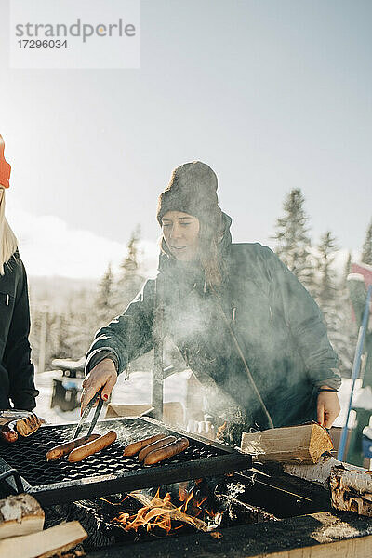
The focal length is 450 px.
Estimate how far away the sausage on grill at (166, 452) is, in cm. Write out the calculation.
Opposite edges: (143, 463), (188, 441)
Real size ≈ 20.4 cm
Apparent size = √((188 - 143)² + (463 - 441)²) = 50 px
Distance from the camera = focal length · real size / apparent size = 450 · 20.4 / 50 = 183.6 cm
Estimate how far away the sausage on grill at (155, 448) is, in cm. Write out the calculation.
Opposite edges: (138, 459), (173, 436)
Real size ≈ 17.6 cm
Apparent size = √((173 - 138)² + (459 - 436)²) = 42 px
Distance from the camera = focal length · real size / apparent size = 450 · 17.6 / 42 = 188.6 cm
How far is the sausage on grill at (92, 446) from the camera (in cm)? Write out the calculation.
Opposite edges: (67, 460), (117, 434)
Real size ≈ 22.8 cm
Apparent size = √((117 - 67)² + (460 - 434)²) = 56 px
Distance from the camera = focal length · real size / apparent size = 450 · 22.8 / 56 = 183.2 cm
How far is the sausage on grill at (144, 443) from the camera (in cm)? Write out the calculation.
Opposite edges: (124, 456), (161, 434)
Real size ≈ 18.4 cm
Apparent size = √((161 - 124)² + (456 - 434)²) = 43 px
Distance from the camera = focal length · real size / apparent size = 450 · 18.4 / 43 = 192.6 cm
